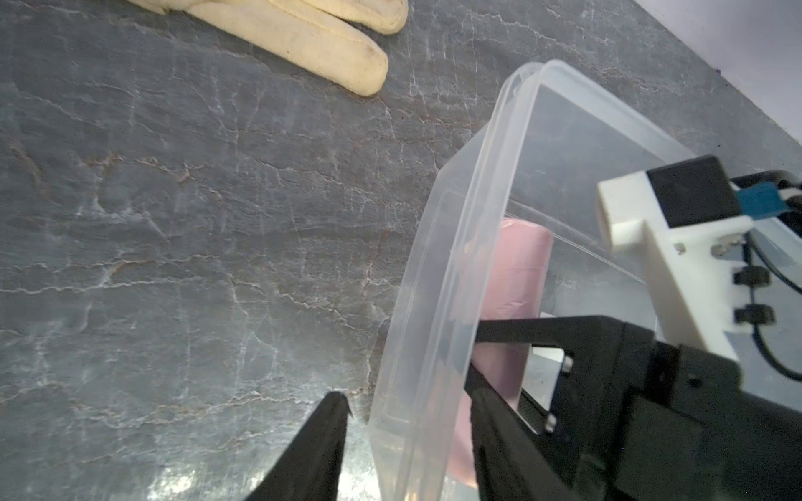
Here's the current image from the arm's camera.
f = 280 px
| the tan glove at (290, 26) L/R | left |
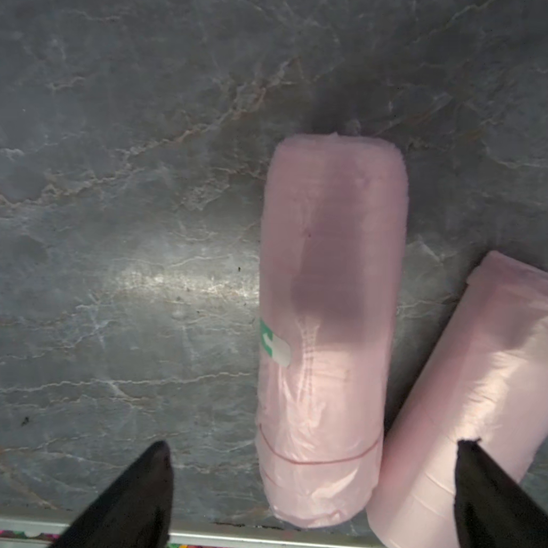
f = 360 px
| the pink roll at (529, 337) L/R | right |
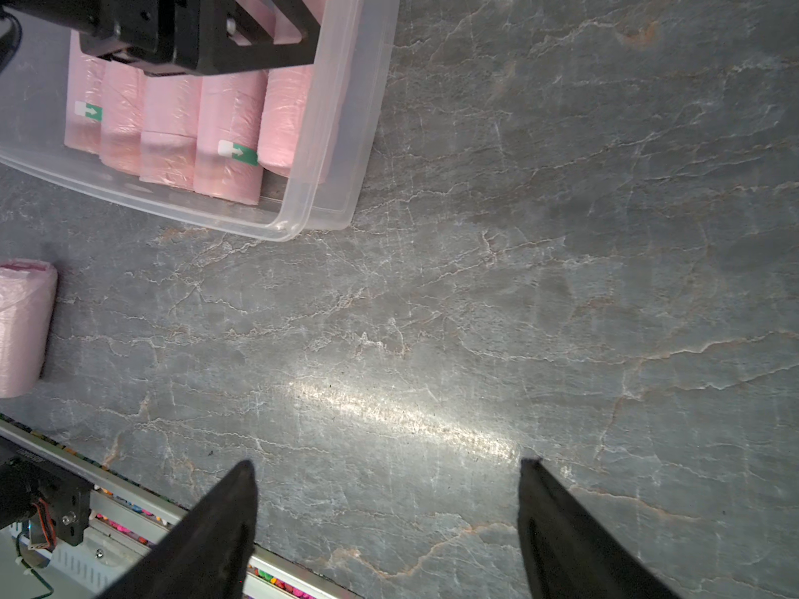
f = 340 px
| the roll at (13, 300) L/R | left |
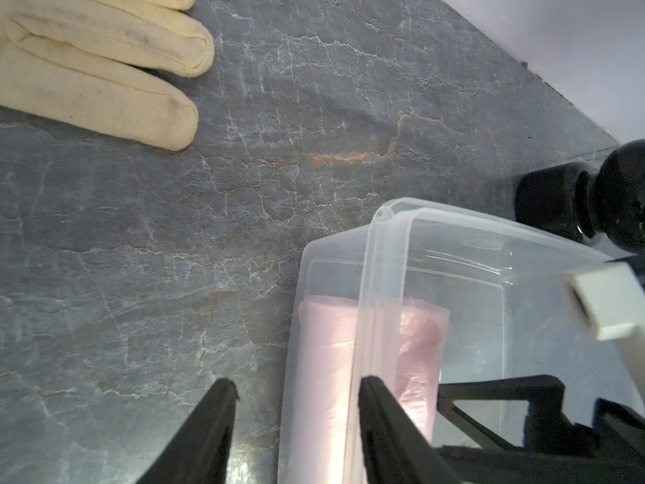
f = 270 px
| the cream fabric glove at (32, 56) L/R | left |
